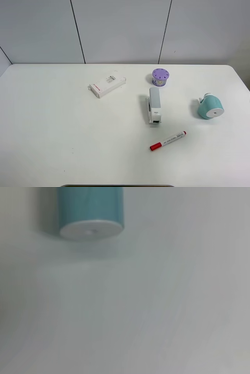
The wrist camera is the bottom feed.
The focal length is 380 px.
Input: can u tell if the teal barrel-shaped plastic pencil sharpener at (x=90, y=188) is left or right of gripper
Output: left
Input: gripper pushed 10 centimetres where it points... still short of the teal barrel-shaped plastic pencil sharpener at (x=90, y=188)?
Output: yep
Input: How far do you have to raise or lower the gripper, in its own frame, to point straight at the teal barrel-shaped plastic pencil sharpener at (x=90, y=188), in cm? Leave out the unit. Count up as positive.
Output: +0.8
